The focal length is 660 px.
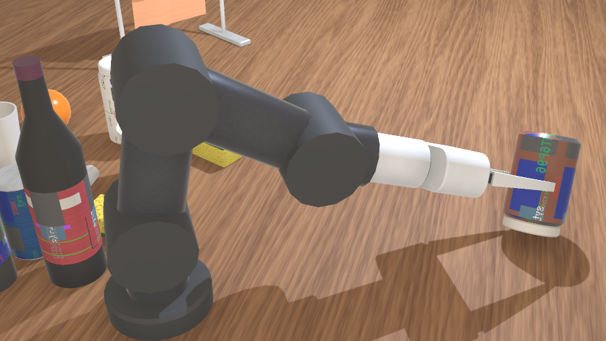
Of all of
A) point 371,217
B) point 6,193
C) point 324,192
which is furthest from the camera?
point 371,217

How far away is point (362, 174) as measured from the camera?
77.7 centimetres

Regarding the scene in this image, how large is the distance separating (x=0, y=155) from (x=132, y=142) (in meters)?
0.53

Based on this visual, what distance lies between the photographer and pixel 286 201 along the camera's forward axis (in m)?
1.02

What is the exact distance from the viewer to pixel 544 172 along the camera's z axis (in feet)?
2.88

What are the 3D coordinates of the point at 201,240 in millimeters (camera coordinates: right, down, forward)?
(-144, 100, 943)

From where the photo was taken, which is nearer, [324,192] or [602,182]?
[324,192]

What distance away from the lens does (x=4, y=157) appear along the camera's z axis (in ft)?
3.52

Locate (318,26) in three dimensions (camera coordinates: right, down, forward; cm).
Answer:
(3.8, -35.9, 165.6)

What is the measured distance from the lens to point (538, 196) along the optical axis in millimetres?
882

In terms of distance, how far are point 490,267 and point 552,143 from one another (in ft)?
0.60

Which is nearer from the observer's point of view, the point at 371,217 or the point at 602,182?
the point at 371,217

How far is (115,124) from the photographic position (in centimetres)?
114.2

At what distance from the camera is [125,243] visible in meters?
0.71

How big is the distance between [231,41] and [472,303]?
0.95 meters

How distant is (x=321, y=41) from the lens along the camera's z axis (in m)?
1.57

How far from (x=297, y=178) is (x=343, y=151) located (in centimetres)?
6.1

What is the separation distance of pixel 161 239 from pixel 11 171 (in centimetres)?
28.8

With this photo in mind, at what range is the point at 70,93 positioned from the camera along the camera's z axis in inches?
52.97

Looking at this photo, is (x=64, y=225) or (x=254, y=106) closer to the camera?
(x=254, y=106)

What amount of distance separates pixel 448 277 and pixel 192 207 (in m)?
0.39

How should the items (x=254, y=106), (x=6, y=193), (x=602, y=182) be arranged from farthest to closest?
1. (x=602, y=182)
2. (x=6, y=193)
3. (x=254, y=106)

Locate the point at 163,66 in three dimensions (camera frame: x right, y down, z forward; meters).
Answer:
(-0.130, -0.097, 0.618)
